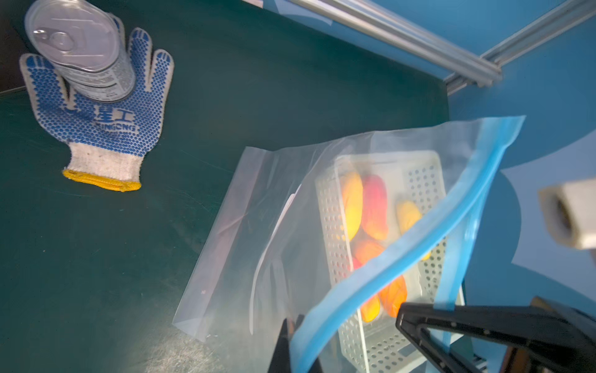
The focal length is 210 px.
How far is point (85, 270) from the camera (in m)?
0.252
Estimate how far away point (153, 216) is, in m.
0.282
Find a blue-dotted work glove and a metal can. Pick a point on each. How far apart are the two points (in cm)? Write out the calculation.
Blue-dotted work glove: pixel (110, 134), depth ≈ 26.7 cm
Metal can: pixel (73, 34), depth ≈ 21.0 cm
Difference in the image plane ≈ 7.8 cm
Depth difference = 26.7 - 21.0 = 5.7 cm
Straight-line distance = √(difference in the image plane² + depth difference²) = √(7.8² + 5.7²) = 9.7 cm
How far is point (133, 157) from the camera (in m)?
0.273
